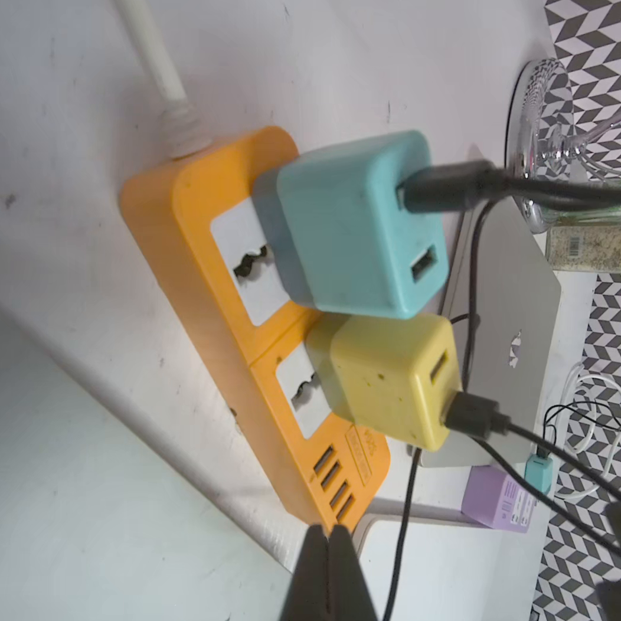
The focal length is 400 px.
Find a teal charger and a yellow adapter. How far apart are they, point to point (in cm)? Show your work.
Teal charger: at (359, 252), depth ≈ 10.5 cm
Yellow adapter: at (387, 363), depth ≈ 12.5 cm
Offset across the image ≈ 3.2 cm
Depth offset = 12.5 - 10.5 = 2.0 cm
Total distance = √(offset across the image² + depth offset²) = √(3.2² + 2.0²) = 3.8 cm
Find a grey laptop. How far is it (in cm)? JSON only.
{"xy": [517, 284], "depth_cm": 39.3}
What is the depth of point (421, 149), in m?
0.101
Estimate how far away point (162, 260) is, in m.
0.125
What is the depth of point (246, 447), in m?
0.175
